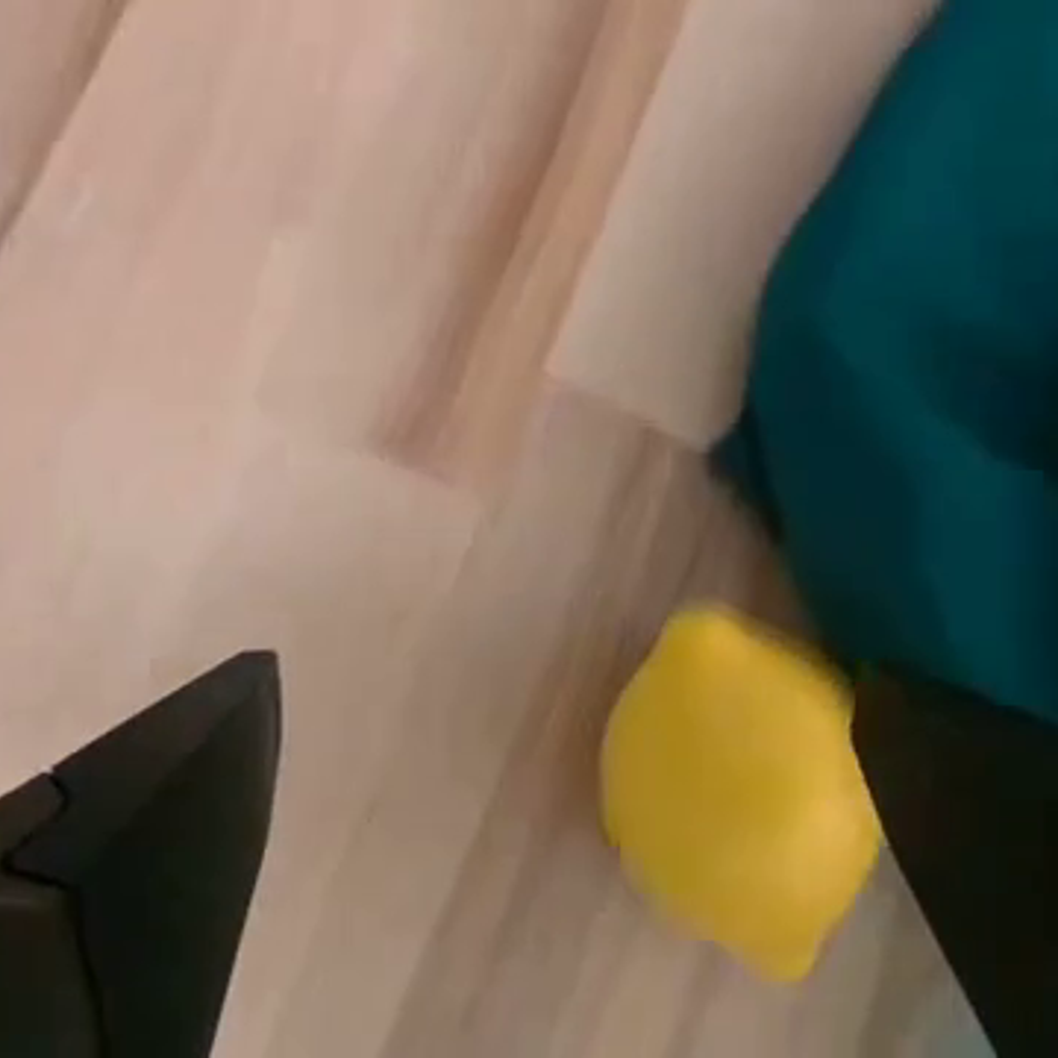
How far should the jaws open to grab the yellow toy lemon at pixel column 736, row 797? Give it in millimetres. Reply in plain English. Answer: The true width of the yellow toy lemon at pixel column 736, row 797 is 46 mm.
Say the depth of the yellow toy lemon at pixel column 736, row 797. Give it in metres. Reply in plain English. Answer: Seen from the camera, the yellow toy lemon at pixel column 736, row 797 lies at a depth of 0.140 m.
